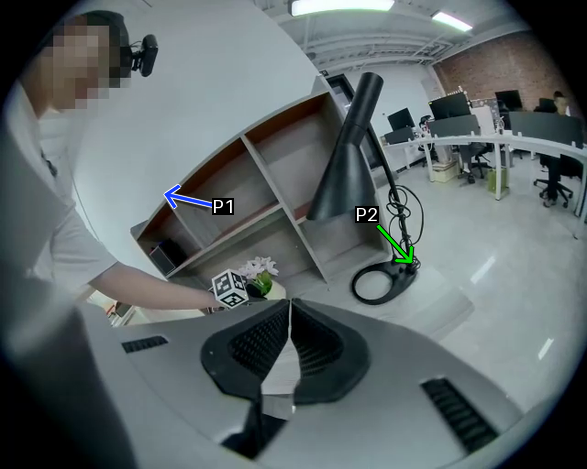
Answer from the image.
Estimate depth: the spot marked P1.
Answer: 47.0 cm
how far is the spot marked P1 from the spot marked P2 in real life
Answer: 94.1 cm
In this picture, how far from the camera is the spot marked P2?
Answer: 33.0 cm
